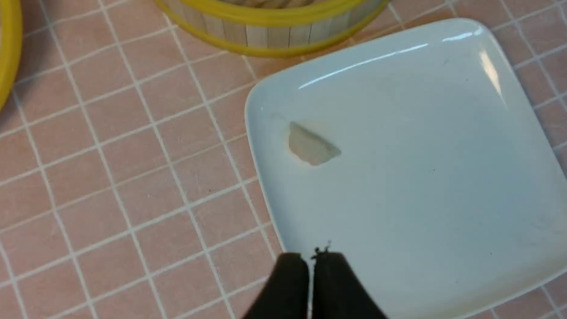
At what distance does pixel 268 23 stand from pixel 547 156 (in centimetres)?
25.4

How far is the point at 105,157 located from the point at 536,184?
35.8 centimetres

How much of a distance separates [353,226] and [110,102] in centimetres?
22.9

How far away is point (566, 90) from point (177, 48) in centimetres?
34.5

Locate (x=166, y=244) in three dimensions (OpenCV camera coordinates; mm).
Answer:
(-93, 67, 440)

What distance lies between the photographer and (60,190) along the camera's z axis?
448mm

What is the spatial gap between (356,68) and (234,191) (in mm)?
148

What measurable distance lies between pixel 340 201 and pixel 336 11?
5.97 inches

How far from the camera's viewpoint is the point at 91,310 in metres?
0.426

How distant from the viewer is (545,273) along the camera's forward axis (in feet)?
1.413

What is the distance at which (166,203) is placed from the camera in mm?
448

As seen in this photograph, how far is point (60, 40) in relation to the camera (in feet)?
1.577

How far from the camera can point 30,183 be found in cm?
44.9

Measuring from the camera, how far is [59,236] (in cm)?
43.9

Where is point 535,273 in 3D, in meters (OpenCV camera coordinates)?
(0.201, 0.091, 0.433)

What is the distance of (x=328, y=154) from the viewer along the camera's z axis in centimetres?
45.1

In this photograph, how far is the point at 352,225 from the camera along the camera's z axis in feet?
1.450

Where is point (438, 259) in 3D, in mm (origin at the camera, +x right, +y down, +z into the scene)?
(125, 80, 438)
